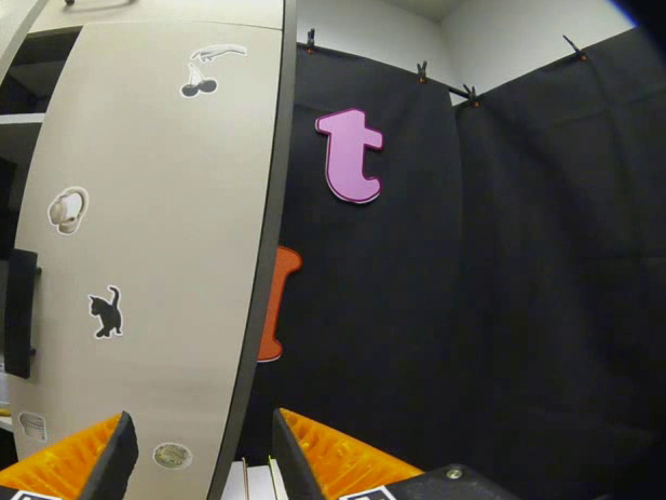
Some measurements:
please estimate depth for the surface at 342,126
approx. 758mm
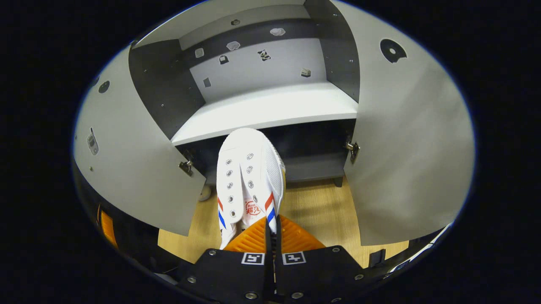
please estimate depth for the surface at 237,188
approx. 137mm
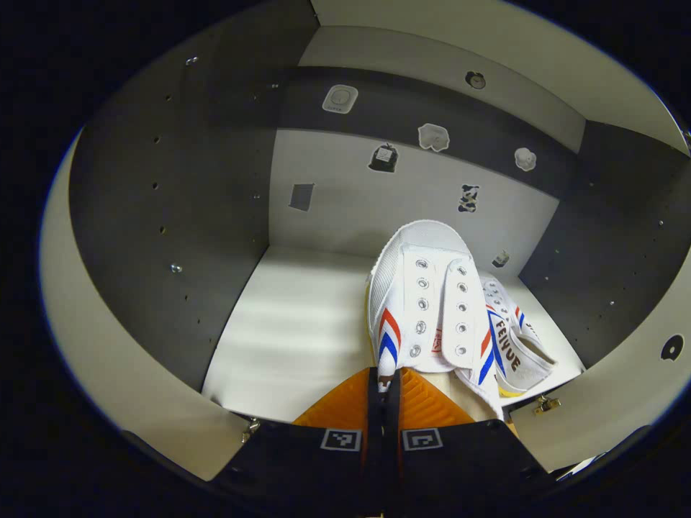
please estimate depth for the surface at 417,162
approx. 276mm
